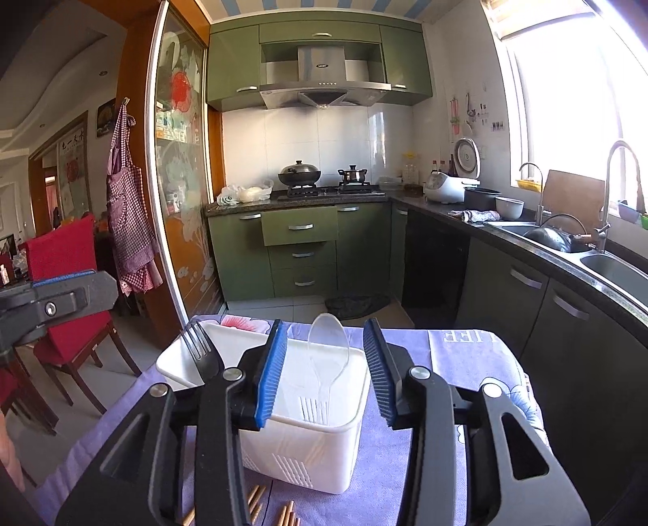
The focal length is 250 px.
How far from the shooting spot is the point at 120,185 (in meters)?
0.841

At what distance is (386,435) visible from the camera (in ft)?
0.736

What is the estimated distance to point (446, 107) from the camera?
1439 millimetres

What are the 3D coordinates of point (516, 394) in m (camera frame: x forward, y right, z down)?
(0.226, 0.264, 0.173)

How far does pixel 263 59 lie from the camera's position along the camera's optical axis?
145.3 cm

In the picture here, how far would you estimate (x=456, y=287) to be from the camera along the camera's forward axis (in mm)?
937

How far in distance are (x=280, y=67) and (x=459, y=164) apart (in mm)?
1658

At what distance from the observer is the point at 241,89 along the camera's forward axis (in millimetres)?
1372

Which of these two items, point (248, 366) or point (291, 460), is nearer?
point (248, 366)

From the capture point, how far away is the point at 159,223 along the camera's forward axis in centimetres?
96.5

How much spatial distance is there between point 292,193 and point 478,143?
1.381m

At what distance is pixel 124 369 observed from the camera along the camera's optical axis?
113.4 centimetres

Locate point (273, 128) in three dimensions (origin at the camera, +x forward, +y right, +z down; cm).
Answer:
(185.3, -40.9, -116.9)

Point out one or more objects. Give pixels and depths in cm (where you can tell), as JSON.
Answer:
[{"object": "clear spoon", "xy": [329, 340]}, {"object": "white caddy", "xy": [308, 453], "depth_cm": 11.8}]

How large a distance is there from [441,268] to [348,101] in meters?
1.572

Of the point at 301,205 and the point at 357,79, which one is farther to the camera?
the point at 357,79

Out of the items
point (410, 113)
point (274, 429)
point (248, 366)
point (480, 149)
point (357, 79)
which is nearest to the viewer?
point (248, 366)

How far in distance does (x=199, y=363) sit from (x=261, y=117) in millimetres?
2161
